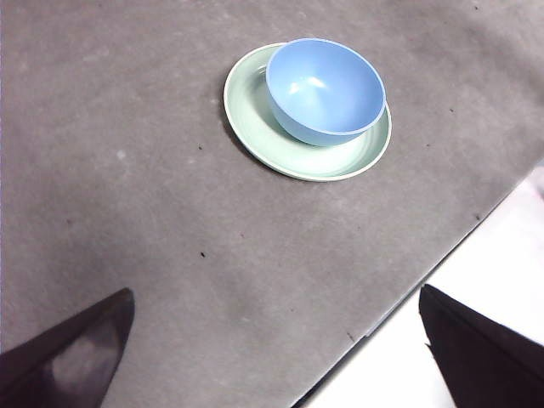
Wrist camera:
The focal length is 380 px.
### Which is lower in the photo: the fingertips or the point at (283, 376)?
The point at (283, 376) is lower in the photo.

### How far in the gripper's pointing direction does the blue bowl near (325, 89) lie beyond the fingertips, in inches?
15.5 inches forward.

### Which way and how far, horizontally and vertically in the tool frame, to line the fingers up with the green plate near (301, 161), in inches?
It's 1.0 inches to the right and 1.4 inches down.

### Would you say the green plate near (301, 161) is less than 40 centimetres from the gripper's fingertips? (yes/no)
yes

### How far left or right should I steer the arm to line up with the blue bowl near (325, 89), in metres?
0.058 metres to the right or so.

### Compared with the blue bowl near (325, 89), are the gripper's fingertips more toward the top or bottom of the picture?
The gripper's fingertips are nearer the bottom of the picture than the blue bowl near (325, 89).

